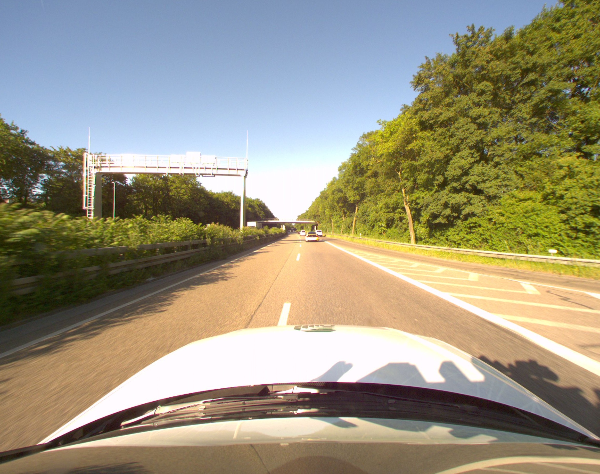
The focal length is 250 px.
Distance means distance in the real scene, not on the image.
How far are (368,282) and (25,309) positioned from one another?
735cm

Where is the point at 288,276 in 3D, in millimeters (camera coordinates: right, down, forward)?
(-375, 1317, 8537)

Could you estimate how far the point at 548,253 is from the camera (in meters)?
11.1

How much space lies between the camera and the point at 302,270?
9.80 metres

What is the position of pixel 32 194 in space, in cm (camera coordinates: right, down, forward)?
(-4540, -726, 4468)

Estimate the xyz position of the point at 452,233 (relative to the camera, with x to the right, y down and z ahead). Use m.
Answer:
(11.72, -0.29, 18.63)

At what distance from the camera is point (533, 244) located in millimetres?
13216

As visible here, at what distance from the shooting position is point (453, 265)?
11978 mm

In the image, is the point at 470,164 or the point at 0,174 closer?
the point at 470,164

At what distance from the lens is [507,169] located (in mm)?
14969

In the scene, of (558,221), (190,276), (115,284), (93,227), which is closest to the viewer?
(93,227)

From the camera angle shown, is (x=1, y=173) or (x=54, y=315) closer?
(x=54, y=315)

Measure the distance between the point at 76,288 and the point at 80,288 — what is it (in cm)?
6

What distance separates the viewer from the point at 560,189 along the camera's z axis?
1223 centimetres

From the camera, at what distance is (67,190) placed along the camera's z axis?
43.7m

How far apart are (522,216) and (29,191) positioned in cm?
6629

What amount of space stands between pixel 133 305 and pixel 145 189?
61.3 meters

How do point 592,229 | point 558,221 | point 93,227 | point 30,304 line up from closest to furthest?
1. point 30,304
2. point 93,227
3. point 592,229
4. point 558,221

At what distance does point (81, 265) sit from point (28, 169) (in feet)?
171

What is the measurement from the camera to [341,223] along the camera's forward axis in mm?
61160

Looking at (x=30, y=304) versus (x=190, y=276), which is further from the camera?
(x=190, y=276)

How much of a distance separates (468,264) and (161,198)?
243ft

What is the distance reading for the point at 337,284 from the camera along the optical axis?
6.89m
